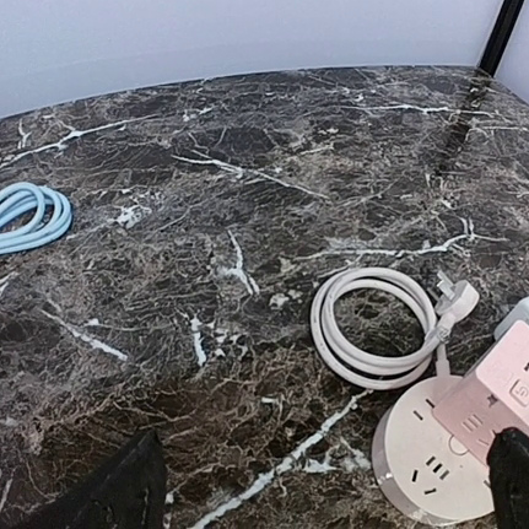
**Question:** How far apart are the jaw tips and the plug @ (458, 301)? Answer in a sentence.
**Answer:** Right now, the plug @ (458, 301) is 0.239 m from the gripper tips.

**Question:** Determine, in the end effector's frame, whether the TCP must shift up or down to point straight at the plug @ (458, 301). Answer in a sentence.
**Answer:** For pointing at the plug @ (458, 301), the required vertical shift in the gripper frame is down.

